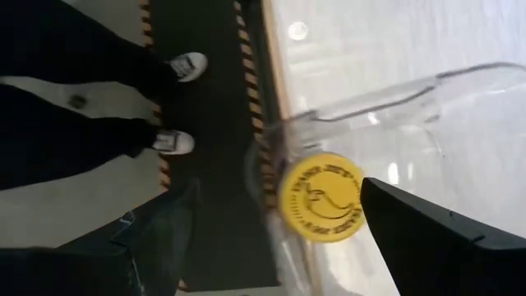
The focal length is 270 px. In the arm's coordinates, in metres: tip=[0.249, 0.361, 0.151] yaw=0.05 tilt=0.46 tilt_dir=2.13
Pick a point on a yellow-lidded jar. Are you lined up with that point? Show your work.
Yellow-lidded jar: at (320, 197)
Spot straight below the gripper: (297, 182)
Offset right in the picture ≈ 0.014 m
Offset up in the picture ≈ -0.008 m
Picture right, in the arm's axes = (cos(yaw), sin(yaw)) = (cos(0.05), sin(0.05)) = (0.999, 0.050)
Picture up, in the arm's axes = (-sin(yaw), cos(yaw)) = (-0.050, 0.999)
Move = offset right × picture right + offset up × picture up = 0.014 × (0.999, 0.050) + (-0.008) × (-0.050, 0.999) = (0.014, -0.007) m
Target = tip + move = (0.249, 0.361) + (0.014, -0.007) = (0.263, 0.354) m
Distance to move = √(0.014² + (-0.007)²) = 0.016 m
Lined up (within 0.02 m)? 0.016 < 0.02, so yes
